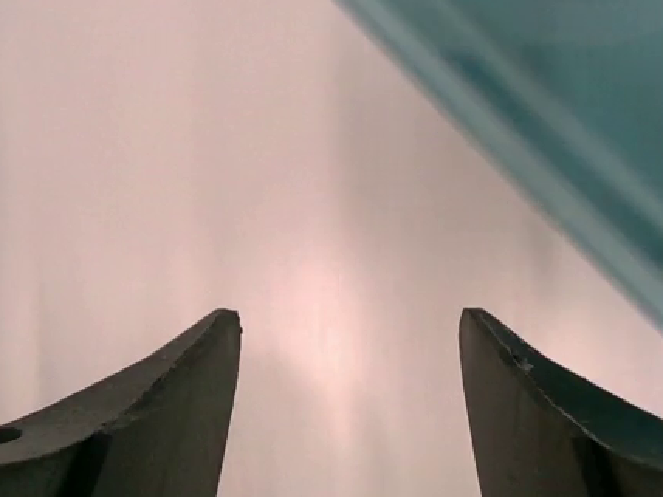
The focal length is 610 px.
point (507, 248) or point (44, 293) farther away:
Point (44, 293)
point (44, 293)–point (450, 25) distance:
14.2 inches
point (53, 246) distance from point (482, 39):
13.7 inches
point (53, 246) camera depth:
18.6 inches
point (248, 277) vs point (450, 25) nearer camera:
Point (450, 25)
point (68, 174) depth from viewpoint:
18.1 inches
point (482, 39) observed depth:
12.2 inches
